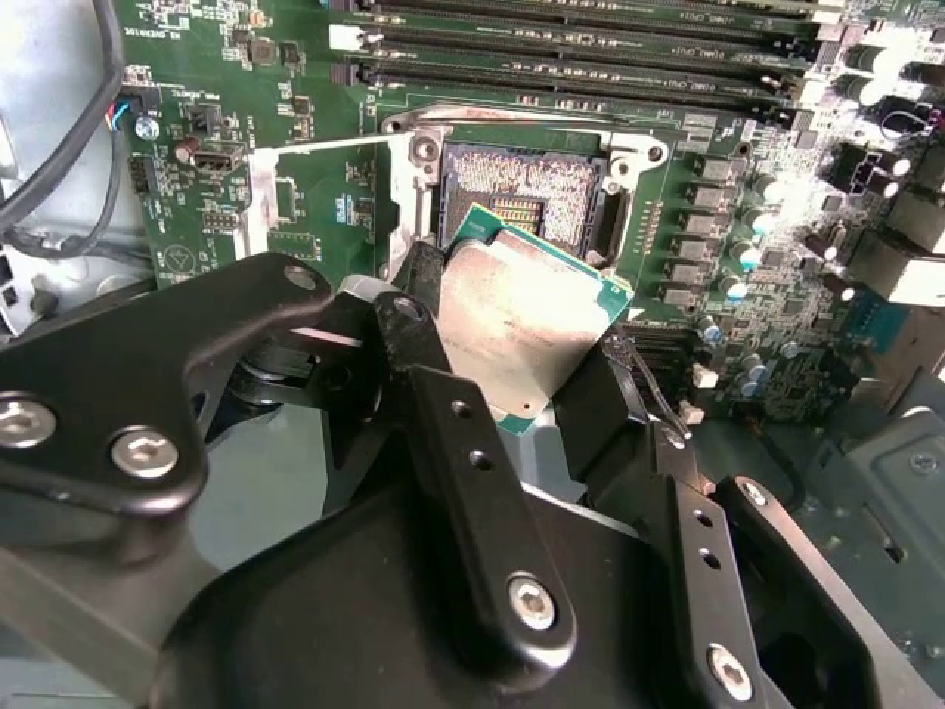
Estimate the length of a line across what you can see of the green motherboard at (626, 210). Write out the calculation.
Real span ≈ 28.6 cm
Edges: (143, 210), (889, 210)
Span in pixels = 889 − 143 = 746 px
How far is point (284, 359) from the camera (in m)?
0.11
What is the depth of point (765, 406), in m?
0.28
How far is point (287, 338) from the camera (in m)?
0.10
